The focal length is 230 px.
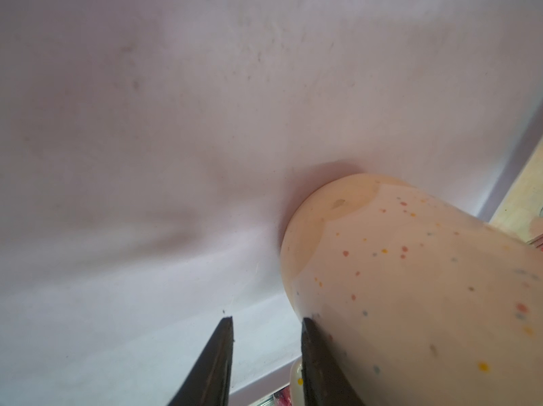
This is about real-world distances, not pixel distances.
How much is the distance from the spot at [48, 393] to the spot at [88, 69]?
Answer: 14.7 cm
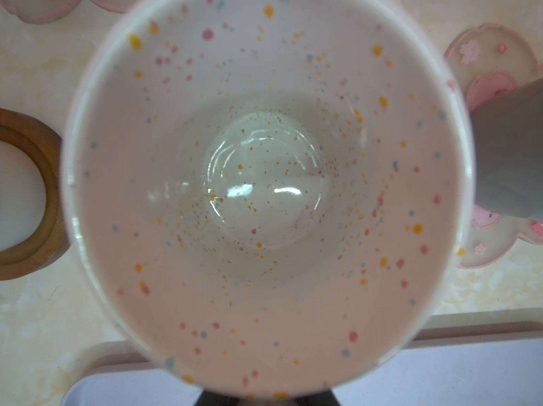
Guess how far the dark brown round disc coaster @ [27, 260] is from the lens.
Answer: 15.4 cm
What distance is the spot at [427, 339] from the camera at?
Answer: 17.0 cm
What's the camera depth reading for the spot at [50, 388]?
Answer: 17.3 cm
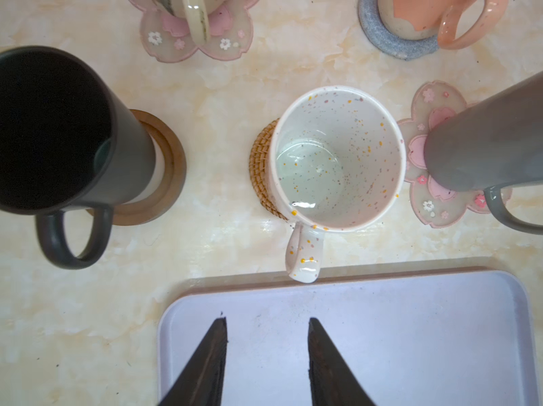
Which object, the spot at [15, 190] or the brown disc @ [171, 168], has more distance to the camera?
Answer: the brown disc @ [171, 168]
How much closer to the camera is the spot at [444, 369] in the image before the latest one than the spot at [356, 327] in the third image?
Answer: 6.8 cm
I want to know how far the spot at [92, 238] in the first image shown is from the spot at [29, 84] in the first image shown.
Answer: 5.1 cm
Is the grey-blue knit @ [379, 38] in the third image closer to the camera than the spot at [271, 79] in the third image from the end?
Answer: no
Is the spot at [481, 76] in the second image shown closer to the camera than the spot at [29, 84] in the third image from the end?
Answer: no
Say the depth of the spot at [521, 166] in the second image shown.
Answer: 12.5 cm
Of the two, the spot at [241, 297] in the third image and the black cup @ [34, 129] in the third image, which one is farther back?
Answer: the spot at [241, 297] in the third image
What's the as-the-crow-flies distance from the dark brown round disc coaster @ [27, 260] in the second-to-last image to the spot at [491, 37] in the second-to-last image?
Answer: 34.9 cm
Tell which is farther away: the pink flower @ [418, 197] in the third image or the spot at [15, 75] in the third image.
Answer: the pink flower @ [418, 197] in the third image
